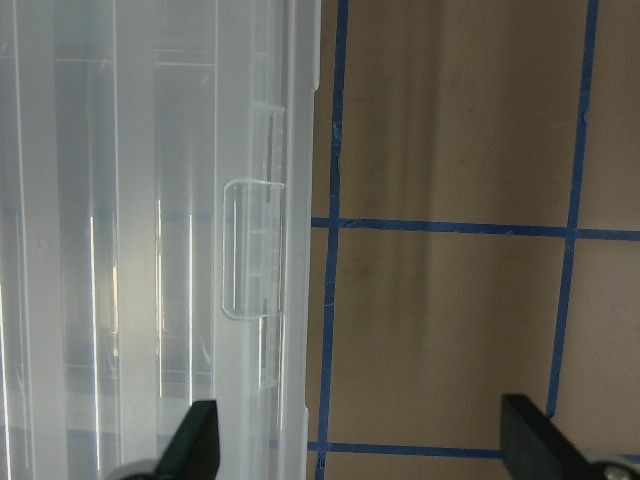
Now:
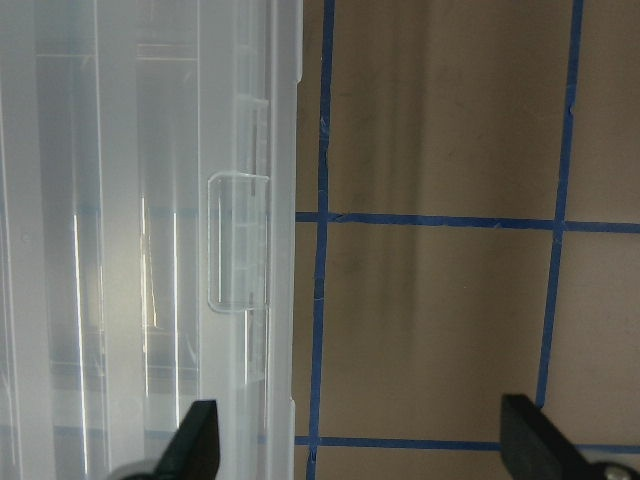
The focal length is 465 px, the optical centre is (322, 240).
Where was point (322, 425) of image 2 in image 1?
[331, 431]
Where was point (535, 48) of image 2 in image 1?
[549, 55]
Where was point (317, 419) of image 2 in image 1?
[326, 424]
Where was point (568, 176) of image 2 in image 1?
[581, 183]
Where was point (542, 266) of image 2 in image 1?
[554, 274]
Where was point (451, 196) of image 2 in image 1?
[463, 202]
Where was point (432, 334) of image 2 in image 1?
[442, 341]
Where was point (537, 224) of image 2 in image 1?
[549, 231]
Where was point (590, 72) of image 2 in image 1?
[604, 79]
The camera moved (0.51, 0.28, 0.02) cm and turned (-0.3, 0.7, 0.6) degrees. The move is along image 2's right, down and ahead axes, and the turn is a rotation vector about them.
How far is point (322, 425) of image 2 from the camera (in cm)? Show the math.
Match in image 1: (331, 431)
Lens distortion: small
Corrected for the turn = (331, 431) rotated by (0.3, -0.7, -0.6) degrees = (327, 428)
Disparity in x = 327 - 322 = 5 px, too small to triangulate
Depth by eye ≈ 48.7 cm
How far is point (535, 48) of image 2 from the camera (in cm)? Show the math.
Match in image 1: (549, 55)
Lens distortion: small
Corrected for the turn = (549, 55) rotated by (0.3, -0.7, -0.6) degrees = (541, 51)
Disparity in x = 541 - 535 = 6 px, too small to triangulate
Depth by eye ≈ 43.8 cm
